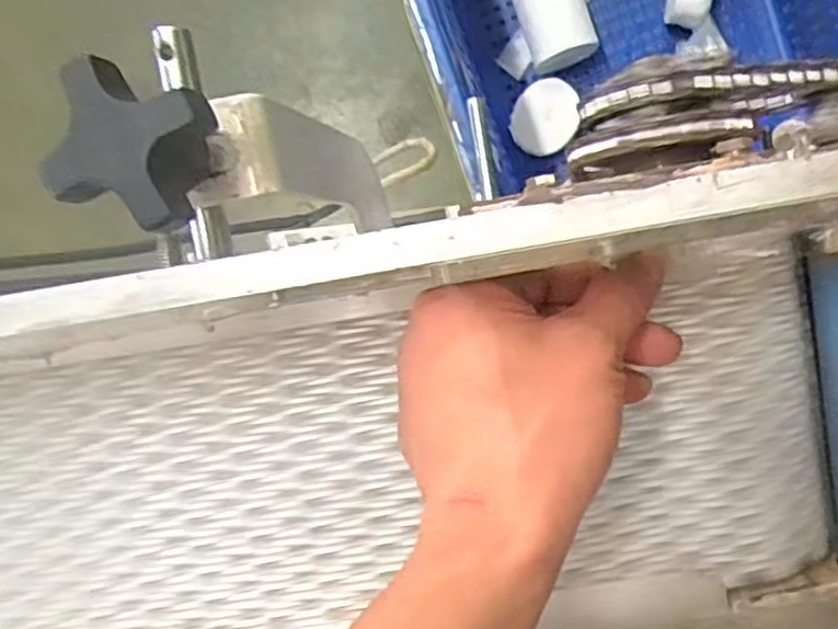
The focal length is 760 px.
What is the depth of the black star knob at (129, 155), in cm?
21.3
